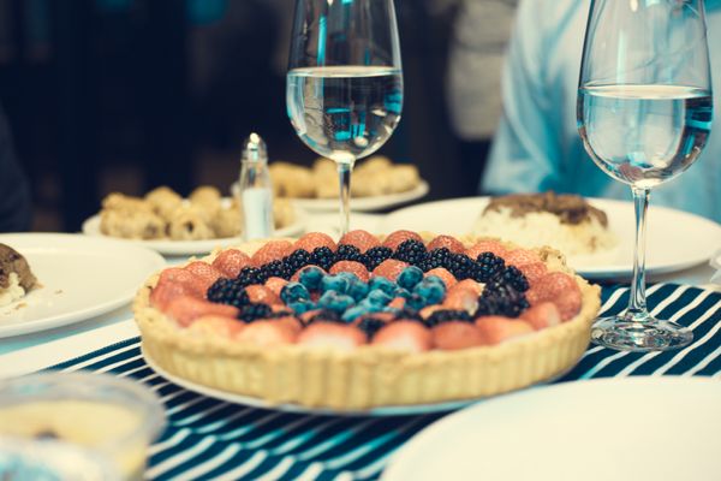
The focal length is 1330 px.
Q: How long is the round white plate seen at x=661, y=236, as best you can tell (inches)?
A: 11.3 inches or so.
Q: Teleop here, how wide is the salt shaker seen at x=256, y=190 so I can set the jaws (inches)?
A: Somewhere near 1.1 inches.
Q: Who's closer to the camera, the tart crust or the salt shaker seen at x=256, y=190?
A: The tart crust is closer to the camera.
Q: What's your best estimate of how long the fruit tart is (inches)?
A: I'd say 10.2 inches.
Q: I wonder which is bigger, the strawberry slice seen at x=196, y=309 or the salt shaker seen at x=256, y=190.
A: The salt shaker is the larger one.
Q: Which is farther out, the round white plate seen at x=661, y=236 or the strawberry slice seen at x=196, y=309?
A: The round white plate is deeper.
